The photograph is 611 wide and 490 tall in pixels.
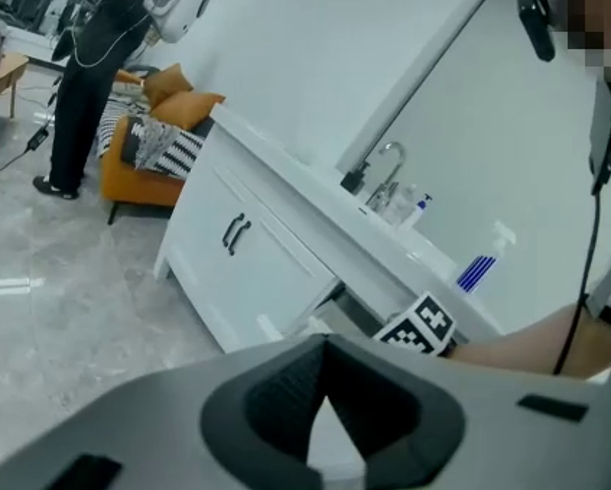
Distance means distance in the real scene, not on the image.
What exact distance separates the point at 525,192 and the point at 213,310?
1356mm

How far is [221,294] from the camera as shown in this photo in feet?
2.22

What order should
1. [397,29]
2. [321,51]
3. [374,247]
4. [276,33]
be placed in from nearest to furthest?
[374,247], [397,29], [321,51], [276,33]

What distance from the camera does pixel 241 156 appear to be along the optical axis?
23.09 inches

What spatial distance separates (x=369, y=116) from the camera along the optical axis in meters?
0.85

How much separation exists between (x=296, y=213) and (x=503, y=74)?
1243mm

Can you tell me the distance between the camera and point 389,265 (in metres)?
0.38

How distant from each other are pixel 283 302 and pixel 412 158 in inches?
35.09

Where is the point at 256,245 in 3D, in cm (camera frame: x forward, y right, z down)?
(58.6, -13.3, 0.1)

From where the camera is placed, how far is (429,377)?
0.203 feet

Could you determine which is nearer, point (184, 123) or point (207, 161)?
point (207, 161)

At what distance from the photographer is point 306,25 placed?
0.97 m

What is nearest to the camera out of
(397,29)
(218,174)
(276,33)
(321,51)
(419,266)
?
(419,266)

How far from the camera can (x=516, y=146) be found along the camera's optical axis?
671mm

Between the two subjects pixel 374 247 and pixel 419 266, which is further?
pixel 374 247

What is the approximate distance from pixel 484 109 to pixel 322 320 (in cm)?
116.3

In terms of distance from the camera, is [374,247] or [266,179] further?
[266,179]

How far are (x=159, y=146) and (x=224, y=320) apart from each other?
812 millimetres

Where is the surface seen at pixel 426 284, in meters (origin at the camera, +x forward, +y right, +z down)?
(0.346, 0.210, 0.071)

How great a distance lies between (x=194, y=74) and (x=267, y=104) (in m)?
1.14

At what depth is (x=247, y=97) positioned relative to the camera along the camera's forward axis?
1.22 metres

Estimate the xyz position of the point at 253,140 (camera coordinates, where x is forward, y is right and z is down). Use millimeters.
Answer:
(525, -138, -267)

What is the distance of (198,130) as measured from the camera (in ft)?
4.30
